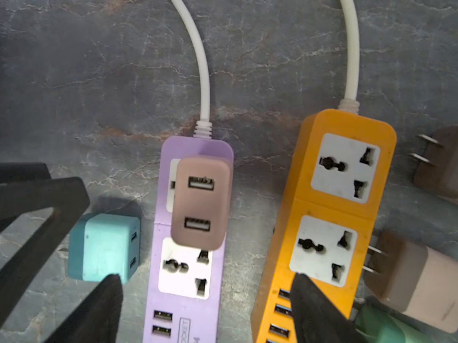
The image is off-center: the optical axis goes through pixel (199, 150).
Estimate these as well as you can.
Work out the vector from the gripper's fingertips to the pink-brown plug, giving x, y, z in inches along the camera axes x right, y down, z forward.
(0.0, -1.0, 0.9)
How far is the purple power strip from the closed-fingertip point along each camera axis (x right, y down, z forward)? Report x, y, z in inches, measured from the fingertips.
(0.1, 2.1, 2.6)
Give the teal adapter's location relative to the fingertip point as (x, y, z) in inches; axes follow the camera with x right, y down, z forward.
(-2.8, 0.6, 3.2)
